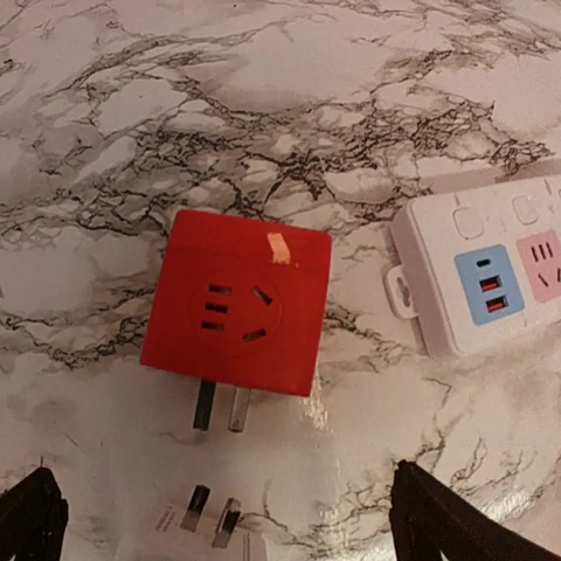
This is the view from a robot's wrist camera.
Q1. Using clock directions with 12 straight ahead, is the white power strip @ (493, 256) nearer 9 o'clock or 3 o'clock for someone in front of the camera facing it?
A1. 9 o'clock

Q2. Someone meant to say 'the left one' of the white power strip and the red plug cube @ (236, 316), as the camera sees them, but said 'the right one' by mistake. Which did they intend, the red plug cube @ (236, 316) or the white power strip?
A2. the red plug cube

